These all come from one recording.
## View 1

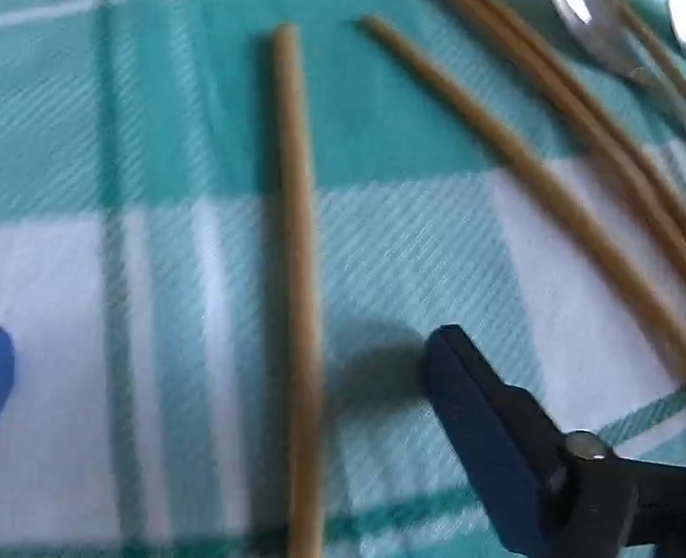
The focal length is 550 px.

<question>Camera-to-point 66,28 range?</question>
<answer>13 cm</answer>
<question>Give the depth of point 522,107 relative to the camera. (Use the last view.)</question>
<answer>16 cm</answer>
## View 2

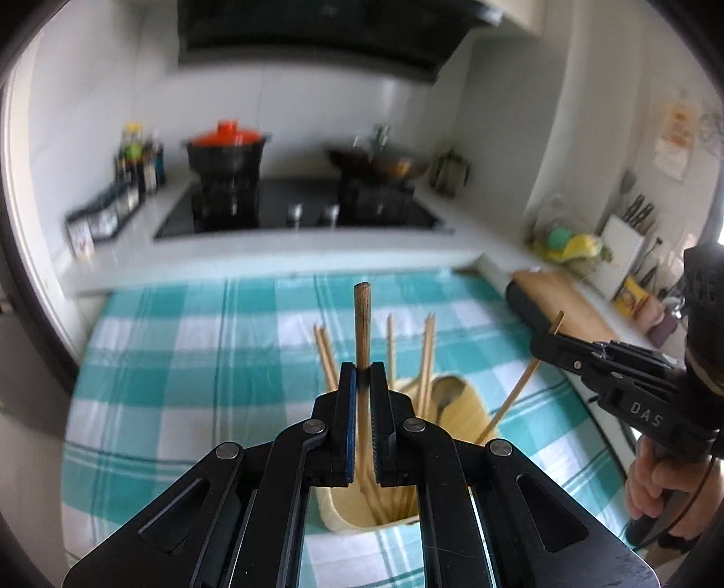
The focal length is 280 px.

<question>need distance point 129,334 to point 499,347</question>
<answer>68 cm</answer>
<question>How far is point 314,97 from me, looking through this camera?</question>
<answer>79 cm</answer>
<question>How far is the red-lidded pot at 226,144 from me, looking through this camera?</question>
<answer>54 cm</answer>
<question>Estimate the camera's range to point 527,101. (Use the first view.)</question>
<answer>16 cm</answer>
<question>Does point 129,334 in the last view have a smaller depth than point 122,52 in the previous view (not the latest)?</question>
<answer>no</answer>
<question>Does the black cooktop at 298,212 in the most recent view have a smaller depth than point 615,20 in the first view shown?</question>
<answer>no</answer>
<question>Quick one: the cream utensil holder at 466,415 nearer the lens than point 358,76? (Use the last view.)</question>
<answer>yes</answer>
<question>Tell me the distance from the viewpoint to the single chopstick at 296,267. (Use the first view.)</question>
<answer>13 cm</answer>
